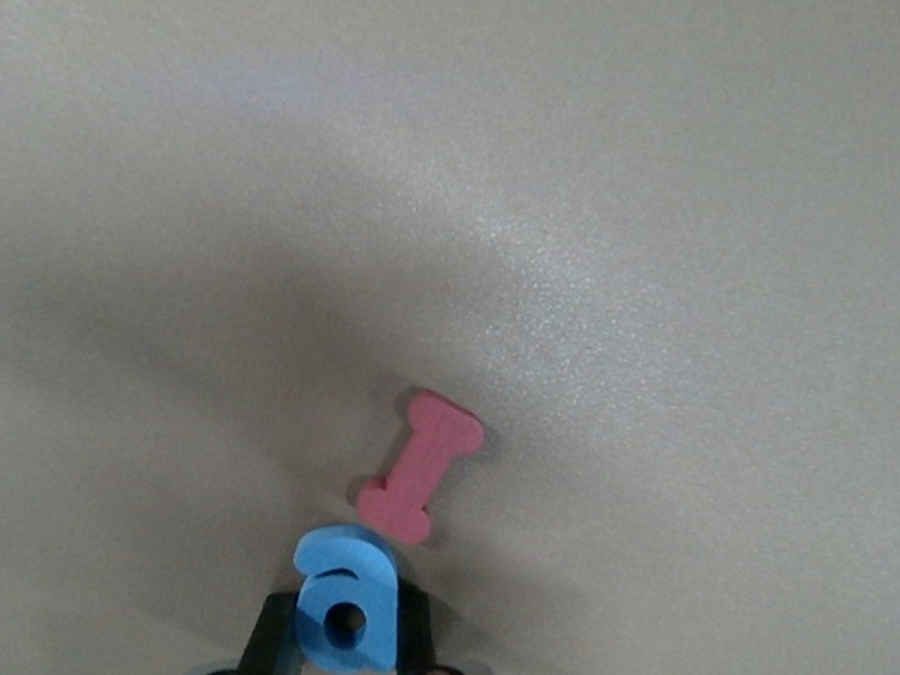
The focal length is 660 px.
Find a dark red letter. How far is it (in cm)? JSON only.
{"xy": [421, 467], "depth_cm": 14.3}
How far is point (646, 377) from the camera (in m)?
0.149
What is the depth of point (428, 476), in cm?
14.3
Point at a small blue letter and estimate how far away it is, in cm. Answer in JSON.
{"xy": [346, 604], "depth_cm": 15.1}
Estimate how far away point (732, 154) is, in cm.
14.2
